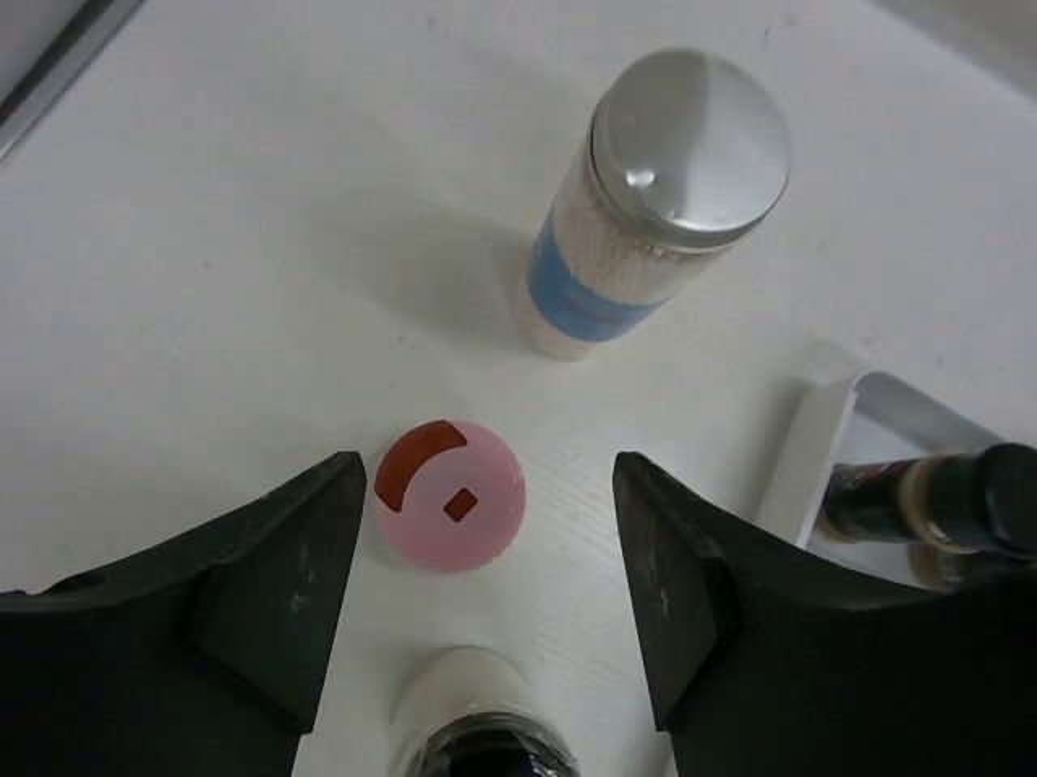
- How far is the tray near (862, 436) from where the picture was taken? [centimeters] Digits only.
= 33.2
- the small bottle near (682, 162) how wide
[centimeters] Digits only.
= 5.3
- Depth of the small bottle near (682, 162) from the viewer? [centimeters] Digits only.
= 17.4
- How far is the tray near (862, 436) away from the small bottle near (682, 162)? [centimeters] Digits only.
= 22.8
